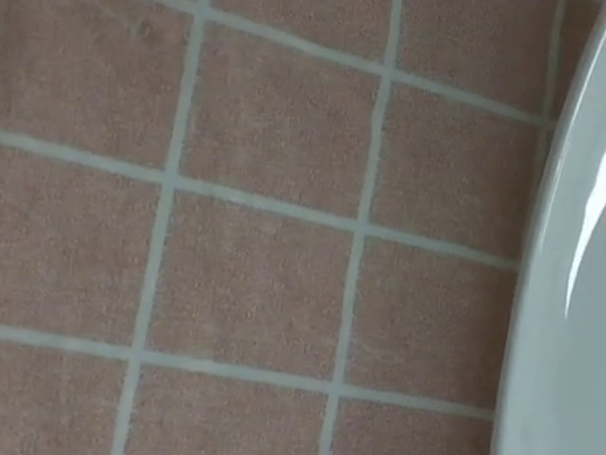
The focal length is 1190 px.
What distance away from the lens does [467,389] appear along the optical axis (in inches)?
11.62

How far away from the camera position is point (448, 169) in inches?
11.77

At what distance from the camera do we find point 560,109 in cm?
31.5

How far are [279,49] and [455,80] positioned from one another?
48 mm

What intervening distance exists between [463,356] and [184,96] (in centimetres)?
9.3

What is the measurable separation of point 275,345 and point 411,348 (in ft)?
0.118

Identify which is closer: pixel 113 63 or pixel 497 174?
pixel 113 63

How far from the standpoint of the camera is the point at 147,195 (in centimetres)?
26.7

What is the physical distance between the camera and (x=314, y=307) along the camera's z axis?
28.0 cm

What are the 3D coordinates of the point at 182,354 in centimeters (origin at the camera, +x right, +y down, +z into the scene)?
(-2.6, 2.8, 26.6)

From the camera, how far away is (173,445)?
0.263 metres

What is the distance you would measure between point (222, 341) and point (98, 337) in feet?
0.090

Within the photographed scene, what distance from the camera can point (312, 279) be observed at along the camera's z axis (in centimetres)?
28.1

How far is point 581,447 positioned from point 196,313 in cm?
10.5

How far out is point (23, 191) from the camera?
10.07 inches

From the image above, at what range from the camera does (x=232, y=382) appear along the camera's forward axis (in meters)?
0.270

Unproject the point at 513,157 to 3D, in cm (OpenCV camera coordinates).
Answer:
(5.4, -1.8, 30.7)

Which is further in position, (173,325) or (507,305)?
(507,305)

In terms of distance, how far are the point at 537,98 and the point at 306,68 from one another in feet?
0.218

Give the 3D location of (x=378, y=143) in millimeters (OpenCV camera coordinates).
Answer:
(18, -20, 292)
